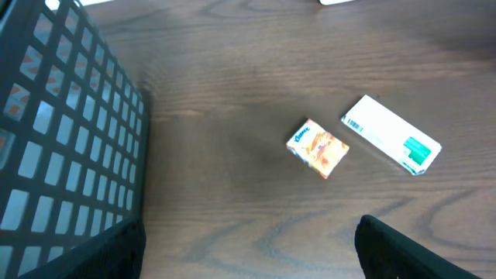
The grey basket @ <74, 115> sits 226 mm from the gripper's fingertips.
